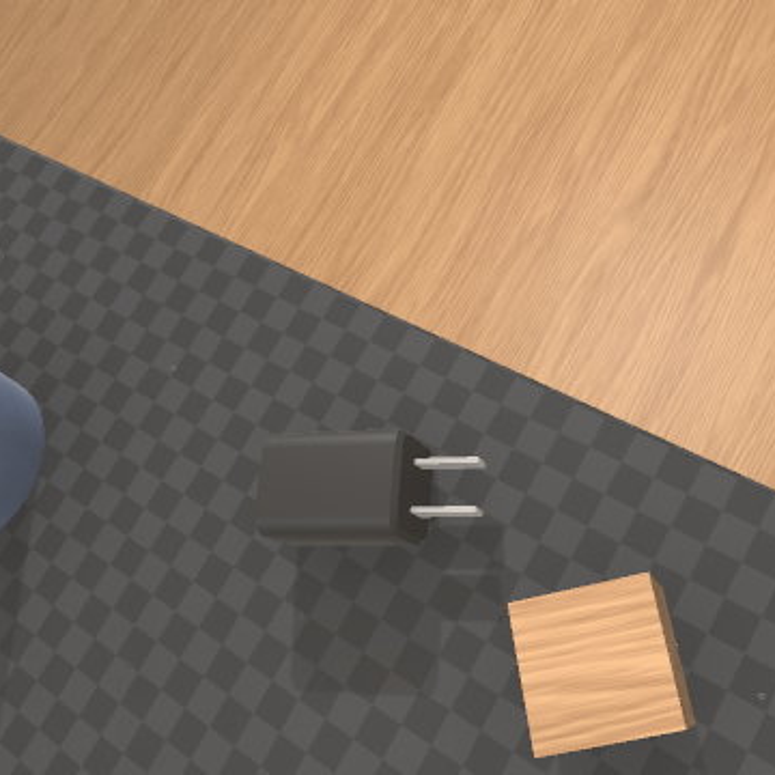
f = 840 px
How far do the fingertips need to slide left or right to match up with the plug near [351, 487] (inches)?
0.9 in to the left.
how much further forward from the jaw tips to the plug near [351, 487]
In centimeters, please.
Around 9.7 cm.
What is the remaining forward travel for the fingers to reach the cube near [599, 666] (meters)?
Around 0.054 m.
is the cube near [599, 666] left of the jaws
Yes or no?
No.
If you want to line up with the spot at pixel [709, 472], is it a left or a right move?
Right.
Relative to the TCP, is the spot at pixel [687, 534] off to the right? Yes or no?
Yes.
